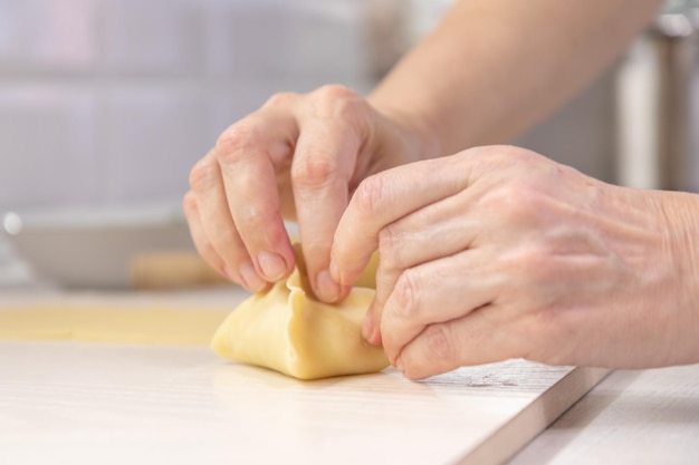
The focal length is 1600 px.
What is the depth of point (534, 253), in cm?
57.5
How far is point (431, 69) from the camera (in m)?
0.853
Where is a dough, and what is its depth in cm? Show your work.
Position in the image: (303, 330)
Edge pixels: (216, 332), (381, 348)
Apparent size = sqrt((381 - 216)**2 + (348 - 332)**2) = 166 px
Real size ~ 6.8 cm
Depth = focal length * real size / apparent size = 1600 * 6.8 / 166 = 65.5 cm
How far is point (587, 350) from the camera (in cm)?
58.4
